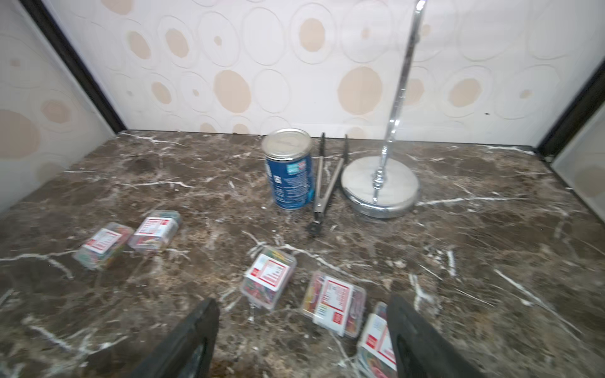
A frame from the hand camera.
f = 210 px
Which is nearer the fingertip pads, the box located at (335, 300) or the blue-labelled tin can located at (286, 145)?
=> The box.
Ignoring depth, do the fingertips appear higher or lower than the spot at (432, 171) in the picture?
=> Lower.
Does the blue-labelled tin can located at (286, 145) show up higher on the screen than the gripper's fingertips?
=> Yes.
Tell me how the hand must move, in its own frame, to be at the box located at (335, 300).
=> 1.5 inches right; 5.5 inches down; 4.3 inches forward.
